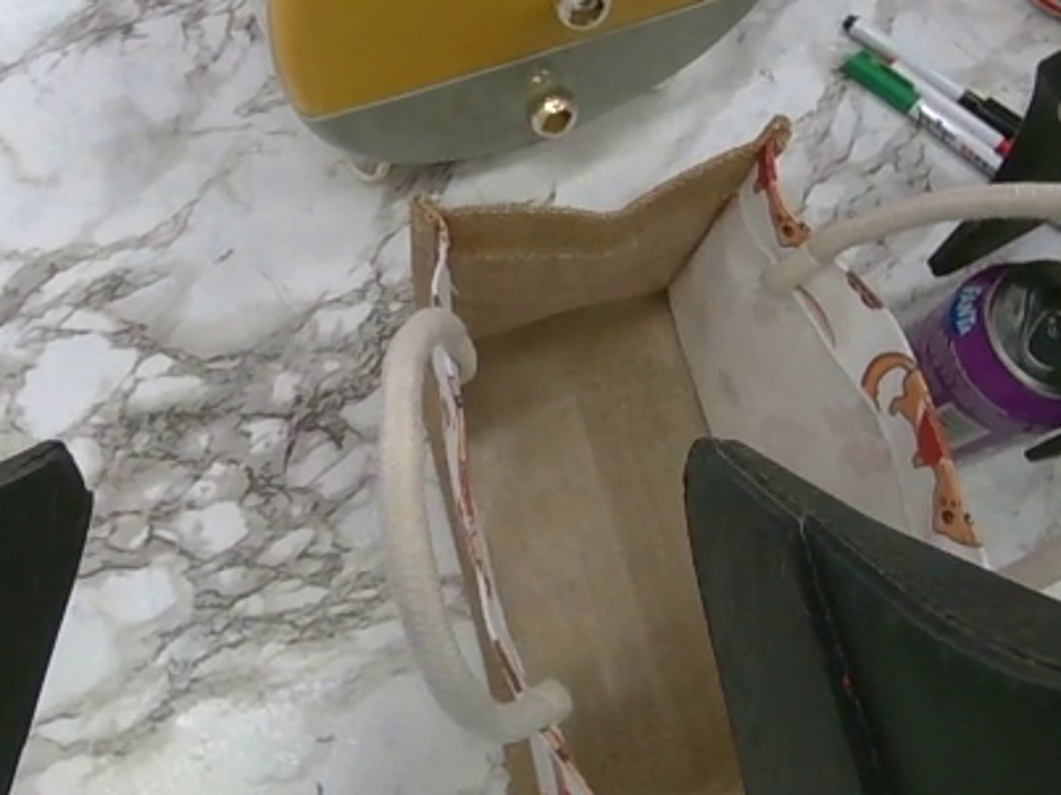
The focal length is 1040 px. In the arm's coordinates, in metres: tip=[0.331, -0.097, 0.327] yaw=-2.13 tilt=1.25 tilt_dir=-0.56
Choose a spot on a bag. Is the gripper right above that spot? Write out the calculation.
Bag: at (577, 346)
Spot straight below the gripper: (389, 546)
Gap right in the picture: about 0.083 m
Gap up in the picture: about 0.136 m
Picture right, in the arm's axes = (cos(yaw), sin(yaw)) = (cos(-2.13), sin(-2.13)) = (-0.531, -0.848)
Picture up, in the arm's axes = (-sin(yaw), cos(yaw)) = (0.848, -0.531)
Move = gap right * picture right + gap up * picture up = 0.083 * (-0.531, -0.848) + 0.136 * (0.848, -0.531) = (0.071, -0.143) m
Goal = tip + move = (0.331, -0.097) + (0.071, -0.143) = (0.402, -0.240) m
Distance to move = sqrt(0.071^2 + (-0.143)^2) = 0.160 m
Lined up (within 0.02 m)? 0.160 >= 0.02, so no
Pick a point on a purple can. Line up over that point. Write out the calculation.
Purple can: at (1022, 354)
Spot straight below the gripper: (389, 546)
Gap right in the picture: about 0.226 m
Gap up in the picture: about 0.092 m
Picture right, in the arm's axes = (cos(yaw), sin(yaw)) = (cos(-2.13), sin(-2.13)) = (-0.531, -0.848)
Picture up, in the arm's axes = (-sin(yaw), cos(yaw)) = (0.848, -0.531)
Move = gap right * picture right + gap up * picture up = 0.226 * (-0.531, -0.848) + 0.092 * (0.848, -0.531) = (-0.042, -0.241) m
Goal = tip + move = (0.331, -0.097) + (-0.042, -0.241) = (0.289, -0.338) m
Distance to move = sqrt((-0.042)^2 + (-0.241)^2) = 0.245 m
Lined up already (within 0.02 m)? 0.245 >= 0.02, so no
